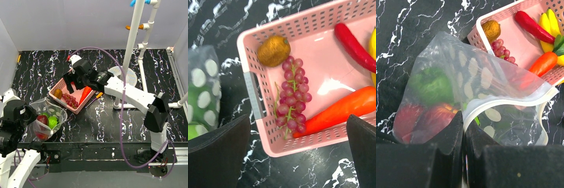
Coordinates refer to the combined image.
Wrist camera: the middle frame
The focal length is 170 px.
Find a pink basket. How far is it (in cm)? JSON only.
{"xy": [302, 22], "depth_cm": 28.4}
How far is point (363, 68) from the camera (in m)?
0.328
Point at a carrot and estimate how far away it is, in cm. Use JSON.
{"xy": [345, 109], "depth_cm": 29.2}
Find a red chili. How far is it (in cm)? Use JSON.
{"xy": [355, 47], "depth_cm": 29.1}
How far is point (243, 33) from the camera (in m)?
0.276
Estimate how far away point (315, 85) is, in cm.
33.9
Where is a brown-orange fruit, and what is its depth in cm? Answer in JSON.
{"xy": [273, 51], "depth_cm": 29.0}
